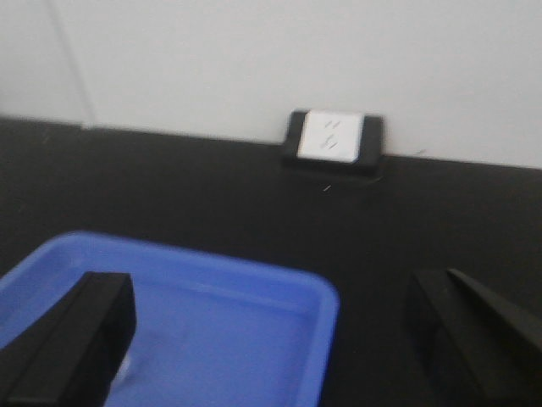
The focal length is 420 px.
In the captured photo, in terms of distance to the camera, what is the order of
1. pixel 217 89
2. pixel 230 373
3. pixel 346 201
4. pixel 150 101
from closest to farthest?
pixel 230 373 < pixel 346 201 < pixel 217 89 < pixel 150 101

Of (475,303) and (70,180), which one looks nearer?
(475,303)

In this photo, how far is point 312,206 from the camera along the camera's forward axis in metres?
0.564

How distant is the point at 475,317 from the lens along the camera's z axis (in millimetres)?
91

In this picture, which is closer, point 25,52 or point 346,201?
point 346,201

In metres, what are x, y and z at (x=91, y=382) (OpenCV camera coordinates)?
(-0.036, 0.038, 0.084)

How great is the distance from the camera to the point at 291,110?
27.63 inches

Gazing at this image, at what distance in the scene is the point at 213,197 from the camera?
1.959 ft

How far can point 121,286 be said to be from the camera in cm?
10.3

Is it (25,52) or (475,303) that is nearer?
(475,303)

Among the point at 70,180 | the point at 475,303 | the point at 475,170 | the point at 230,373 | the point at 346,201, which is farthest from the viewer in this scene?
the point at 70,180

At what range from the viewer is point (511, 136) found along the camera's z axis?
0.609m

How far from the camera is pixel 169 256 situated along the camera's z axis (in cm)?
44.7

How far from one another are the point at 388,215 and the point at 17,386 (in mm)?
506

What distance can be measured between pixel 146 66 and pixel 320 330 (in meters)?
0.585

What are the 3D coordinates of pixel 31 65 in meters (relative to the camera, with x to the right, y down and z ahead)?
(-0.474, -0.247, 0.839)

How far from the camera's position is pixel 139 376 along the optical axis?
1.188 ft

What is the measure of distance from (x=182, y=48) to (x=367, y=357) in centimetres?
56.7

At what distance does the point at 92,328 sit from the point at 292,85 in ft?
2.060

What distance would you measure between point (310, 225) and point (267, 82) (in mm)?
279

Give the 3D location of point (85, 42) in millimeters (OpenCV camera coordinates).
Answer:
(-337, -268, 769)

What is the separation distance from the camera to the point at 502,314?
85 mm

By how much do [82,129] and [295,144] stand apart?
465 millimetres
